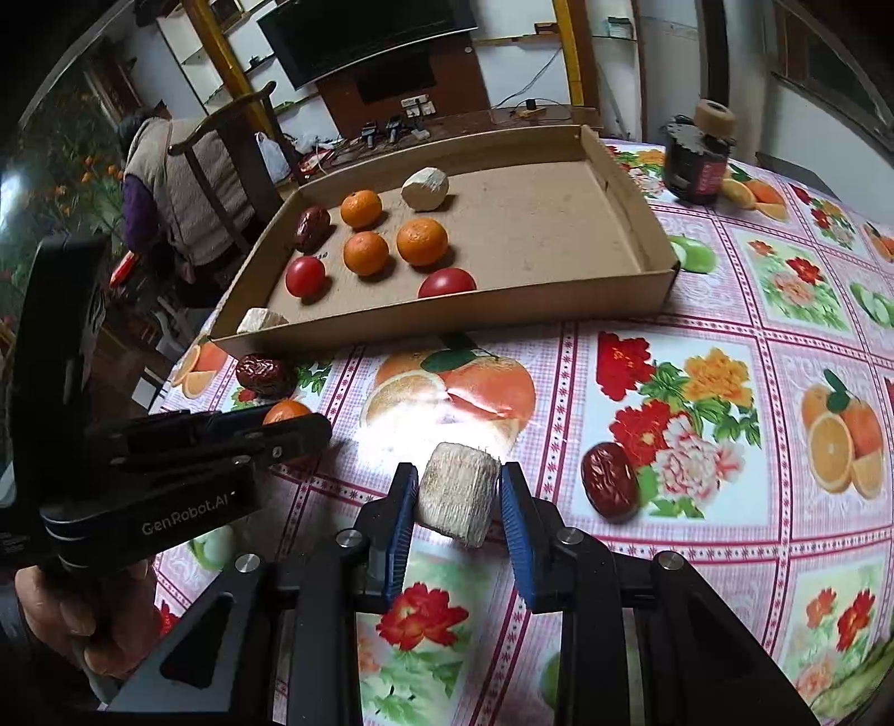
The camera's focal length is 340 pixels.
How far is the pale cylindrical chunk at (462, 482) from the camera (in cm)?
11.3
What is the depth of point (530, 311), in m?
0.17
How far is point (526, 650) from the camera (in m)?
0.10
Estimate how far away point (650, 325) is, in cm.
16.5
